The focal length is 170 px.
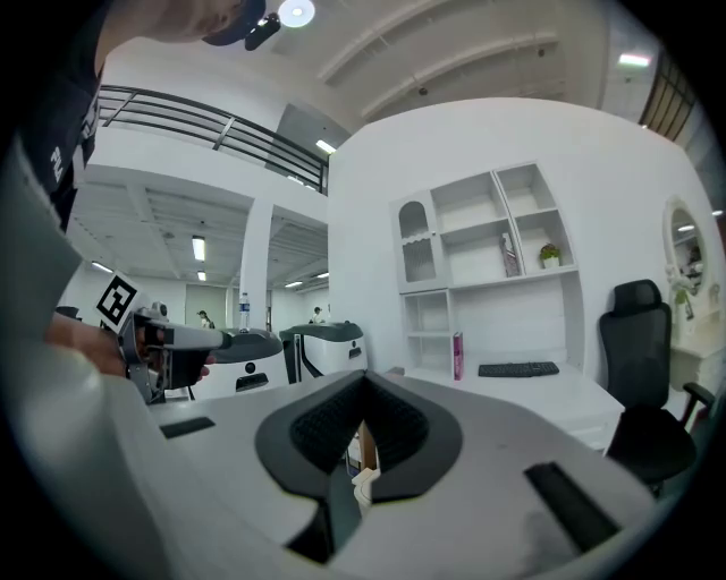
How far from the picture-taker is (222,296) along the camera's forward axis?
533.6cm

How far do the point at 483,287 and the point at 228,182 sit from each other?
2467 millimetres

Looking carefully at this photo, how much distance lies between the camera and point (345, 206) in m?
2.08

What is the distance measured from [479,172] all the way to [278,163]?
9.131ft

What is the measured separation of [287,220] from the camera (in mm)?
2162

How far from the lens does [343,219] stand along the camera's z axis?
6.825 ft

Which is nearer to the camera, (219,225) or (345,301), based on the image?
(345,301)

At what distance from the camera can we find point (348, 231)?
1.98 m

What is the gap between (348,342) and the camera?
1.30 metres

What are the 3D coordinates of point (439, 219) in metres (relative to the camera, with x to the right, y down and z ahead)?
(0.527, -0.449, 1.089)

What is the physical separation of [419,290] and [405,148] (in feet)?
5.24

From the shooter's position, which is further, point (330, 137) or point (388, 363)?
point (330, 137)

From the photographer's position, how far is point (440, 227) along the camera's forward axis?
1034 millimetres

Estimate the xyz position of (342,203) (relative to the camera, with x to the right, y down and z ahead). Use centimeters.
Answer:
(-28.9, -106.9, 213.5)

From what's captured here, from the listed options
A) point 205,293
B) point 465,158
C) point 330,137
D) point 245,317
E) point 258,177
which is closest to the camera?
point 245,317

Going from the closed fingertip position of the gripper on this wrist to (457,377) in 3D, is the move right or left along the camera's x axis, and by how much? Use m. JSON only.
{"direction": "right", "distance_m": 0.530}

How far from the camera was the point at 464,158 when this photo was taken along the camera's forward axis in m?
1.13

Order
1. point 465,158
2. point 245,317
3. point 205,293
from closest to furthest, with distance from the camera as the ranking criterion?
point 245,317 → point 465,158 → point 205,293

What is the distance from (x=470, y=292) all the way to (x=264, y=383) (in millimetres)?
1381

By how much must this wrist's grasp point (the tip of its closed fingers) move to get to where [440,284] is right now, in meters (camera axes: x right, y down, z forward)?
(0.448, -0.046, 0.823)

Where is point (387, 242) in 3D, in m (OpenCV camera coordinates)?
(0.224, -0.387, 1.586)

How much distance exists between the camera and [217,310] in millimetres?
5098

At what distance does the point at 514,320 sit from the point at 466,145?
1.47m

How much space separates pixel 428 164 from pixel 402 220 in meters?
0.77

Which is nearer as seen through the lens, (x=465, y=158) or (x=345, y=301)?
(x=465, y=158)

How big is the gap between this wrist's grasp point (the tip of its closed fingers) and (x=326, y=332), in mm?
1220

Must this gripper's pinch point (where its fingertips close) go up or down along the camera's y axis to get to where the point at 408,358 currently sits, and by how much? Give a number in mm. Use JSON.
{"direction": "down", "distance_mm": 432}
